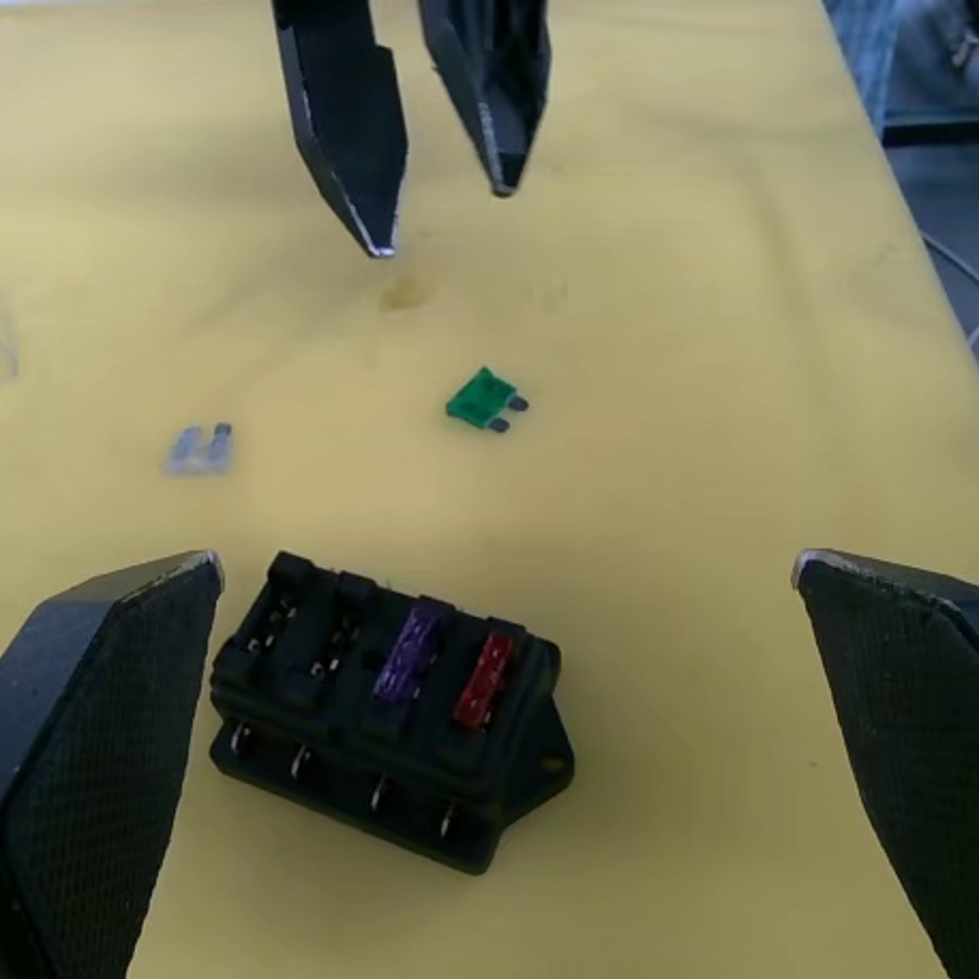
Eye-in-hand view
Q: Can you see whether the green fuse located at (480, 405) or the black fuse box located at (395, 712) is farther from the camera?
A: The green fuse.
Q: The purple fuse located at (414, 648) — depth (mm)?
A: 159 mm.
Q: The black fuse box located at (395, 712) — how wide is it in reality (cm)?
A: 4.7 cm.
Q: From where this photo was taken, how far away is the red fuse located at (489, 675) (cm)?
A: 15.3 cm.
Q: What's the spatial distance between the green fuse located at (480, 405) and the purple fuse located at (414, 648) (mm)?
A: 96 mm.
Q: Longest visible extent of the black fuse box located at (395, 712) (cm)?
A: 7.3 cm.
